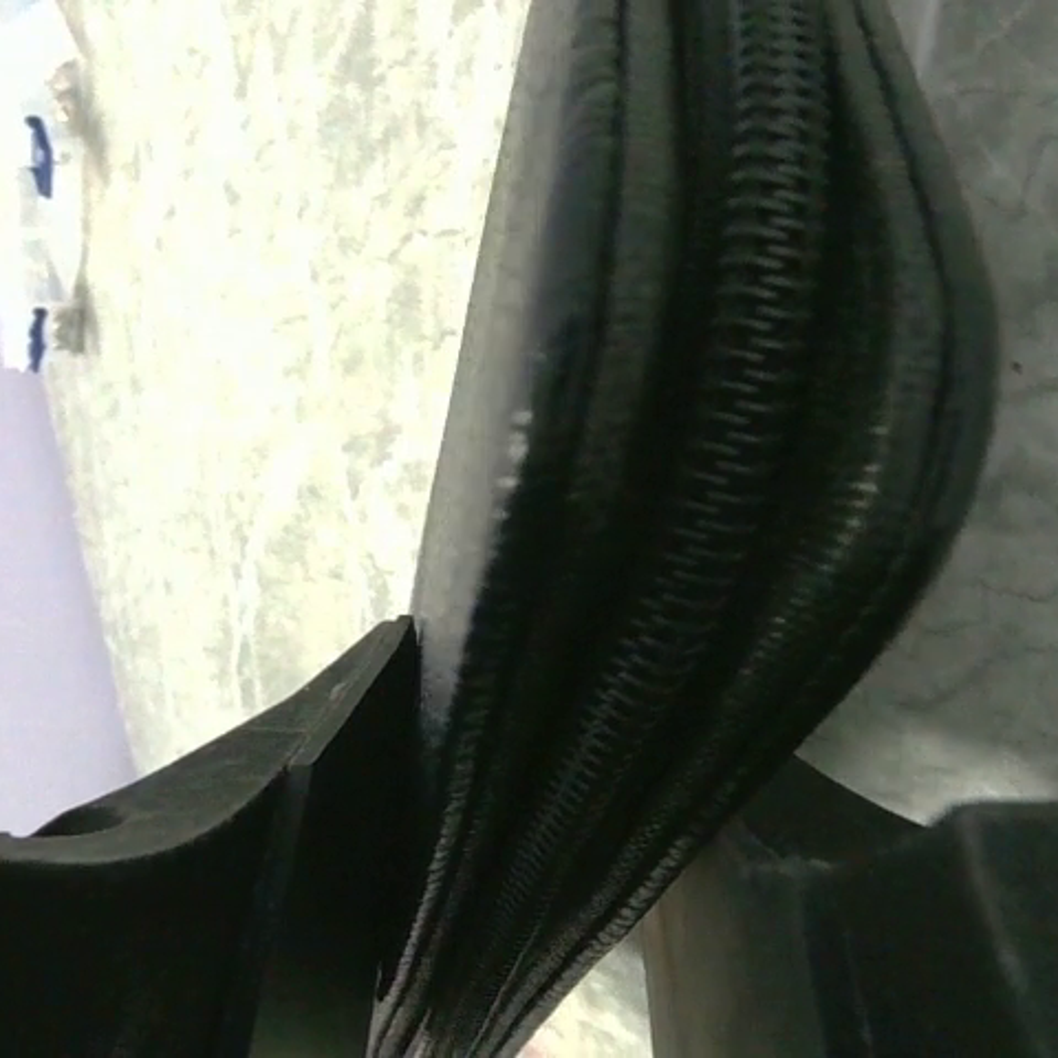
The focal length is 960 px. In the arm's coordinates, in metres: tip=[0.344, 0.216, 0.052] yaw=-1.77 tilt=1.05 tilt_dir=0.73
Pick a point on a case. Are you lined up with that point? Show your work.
Case: pixel (706, 444)
Where the gripper would land if lowered straight down: (707, 587)
Gap right in the picture ≈ 0.054 m
Gap up in the picture ≈ 0.045 m
Picture right, in the arm's axes = (cos(yaw), sin(yaw)) = (cos(-1.77), sin(-1.77)) = (-0.198, -0.980)
Picture up, in the arm's axes = (-sin(yaw), cos(yaw)) = (0.980, -0.198)
Move = gap right × picture right + gap up × picture up = 0.054 × (-0.198, -0.980) + 0.045 × (0.980, -0.198) = (0.033, -0.062) m
Target = tip + move = (0.344, 0.216) + (0.033, -0.062) = (0.377, 0.154) m
Length of the move = √(0.033² + (-0.062)²) = 0.070 m
Lined up (within 0.02 m)? 0.070 ≥ 0.02, so no
